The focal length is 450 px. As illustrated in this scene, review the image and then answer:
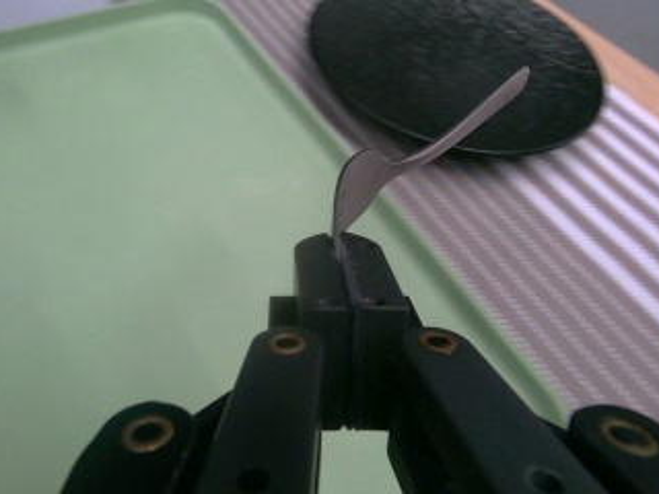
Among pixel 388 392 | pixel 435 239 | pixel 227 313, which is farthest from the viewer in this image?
pixel 435 239

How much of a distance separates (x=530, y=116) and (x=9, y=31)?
345 millimetres

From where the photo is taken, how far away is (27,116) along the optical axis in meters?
0.250

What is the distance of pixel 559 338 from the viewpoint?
0.230 meters

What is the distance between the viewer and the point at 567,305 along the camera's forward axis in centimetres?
24.1

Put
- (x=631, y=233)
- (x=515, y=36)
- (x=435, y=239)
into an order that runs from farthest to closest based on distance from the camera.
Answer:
1. (x=515, y=36)
2. (x=631, y=233)
3. (x=435, y=239)

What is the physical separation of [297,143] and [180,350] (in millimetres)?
141

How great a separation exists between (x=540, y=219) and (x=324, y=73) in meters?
0.159

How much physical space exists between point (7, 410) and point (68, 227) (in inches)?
3.53

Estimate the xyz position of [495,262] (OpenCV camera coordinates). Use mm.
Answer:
(88, 8, 248)

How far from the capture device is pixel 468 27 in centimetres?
35.6

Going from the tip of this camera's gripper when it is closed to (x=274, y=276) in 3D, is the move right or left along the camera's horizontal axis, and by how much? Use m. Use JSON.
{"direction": "left", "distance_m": 0.027}

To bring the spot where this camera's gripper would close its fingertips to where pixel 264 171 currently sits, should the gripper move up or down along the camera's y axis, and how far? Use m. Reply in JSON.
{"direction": "up", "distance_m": 0.052}

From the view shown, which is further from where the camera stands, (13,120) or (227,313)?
(13,120)

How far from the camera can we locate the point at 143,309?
19.9cm

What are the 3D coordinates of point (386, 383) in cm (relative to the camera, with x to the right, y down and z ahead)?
(1.0, 2.5, 8.3)

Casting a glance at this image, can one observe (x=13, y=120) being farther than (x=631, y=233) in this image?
No

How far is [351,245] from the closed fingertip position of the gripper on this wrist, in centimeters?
1.1

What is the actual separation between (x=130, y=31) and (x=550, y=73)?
30.0 cm

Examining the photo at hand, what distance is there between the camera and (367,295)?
0.087 meters

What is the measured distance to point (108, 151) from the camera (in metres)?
0.245

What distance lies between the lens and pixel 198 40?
31.1 centimetres

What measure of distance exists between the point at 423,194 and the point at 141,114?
0.581ft

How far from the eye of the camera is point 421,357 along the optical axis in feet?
0.237

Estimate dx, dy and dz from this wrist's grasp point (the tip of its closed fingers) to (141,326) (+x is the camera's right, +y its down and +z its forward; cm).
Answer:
(-8.5, 2.7, 8.2)

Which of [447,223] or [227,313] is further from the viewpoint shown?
[447,223]

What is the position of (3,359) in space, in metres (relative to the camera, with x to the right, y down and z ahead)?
(-0.138, 0.048, 0.177)
